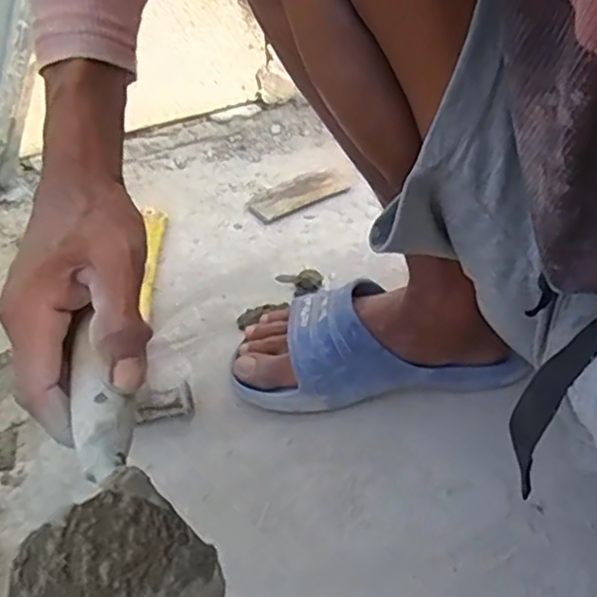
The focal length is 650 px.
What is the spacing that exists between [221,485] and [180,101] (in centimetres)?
47.7

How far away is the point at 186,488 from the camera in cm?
50.7

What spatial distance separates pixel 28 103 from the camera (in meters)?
0.684

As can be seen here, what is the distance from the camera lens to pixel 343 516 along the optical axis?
491 mm

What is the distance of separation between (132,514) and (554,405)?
0.205 meters

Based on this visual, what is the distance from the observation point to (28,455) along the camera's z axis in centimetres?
53.6

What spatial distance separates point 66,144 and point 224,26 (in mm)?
454

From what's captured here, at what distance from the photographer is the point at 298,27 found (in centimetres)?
33.8

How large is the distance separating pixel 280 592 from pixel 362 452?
0.135 metres

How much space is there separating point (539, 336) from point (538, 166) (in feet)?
0.614

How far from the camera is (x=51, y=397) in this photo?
0.316 meters

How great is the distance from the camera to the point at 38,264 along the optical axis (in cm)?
32.1

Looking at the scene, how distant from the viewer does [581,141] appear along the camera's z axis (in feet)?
0.787

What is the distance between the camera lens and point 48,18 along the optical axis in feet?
1.132

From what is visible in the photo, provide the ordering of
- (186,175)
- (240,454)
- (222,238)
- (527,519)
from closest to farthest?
(527,519) → (240,454) → (222,238) → (186,175)

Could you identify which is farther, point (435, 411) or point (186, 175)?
point (186, 175)

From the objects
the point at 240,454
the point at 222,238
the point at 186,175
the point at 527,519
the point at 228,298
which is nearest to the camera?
the point at 527,519

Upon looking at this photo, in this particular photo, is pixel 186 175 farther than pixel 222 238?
Yes

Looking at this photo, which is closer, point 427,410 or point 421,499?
point 421,499

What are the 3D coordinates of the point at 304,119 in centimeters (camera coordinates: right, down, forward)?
(0.9, -23.2, 85.5)

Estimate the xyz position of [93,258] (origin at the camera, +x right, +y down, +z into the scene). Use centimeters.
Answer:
(-10.0, -1.9, 32.2)

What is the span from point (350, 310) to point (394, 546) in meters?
0.189

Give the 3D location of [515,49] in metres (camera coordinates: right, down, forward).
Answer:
(0.083, -0.095, 0.249)
